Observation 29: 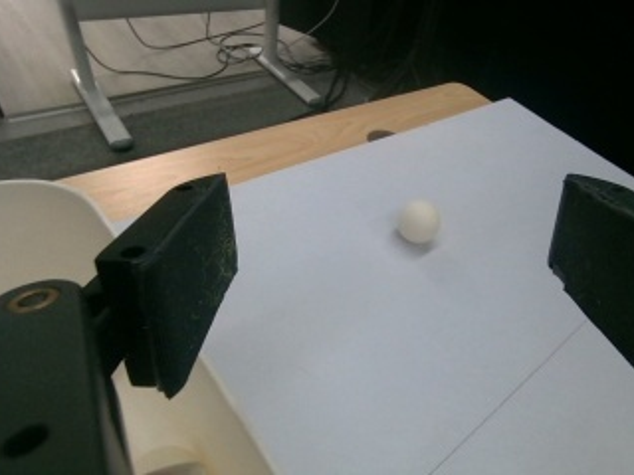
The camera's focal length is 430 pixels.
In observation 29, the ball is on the right.
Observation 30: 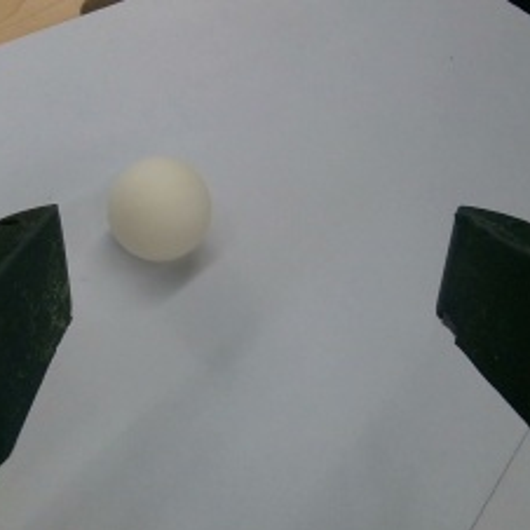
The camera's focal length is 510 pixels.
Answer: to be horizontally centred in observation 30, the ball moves right.
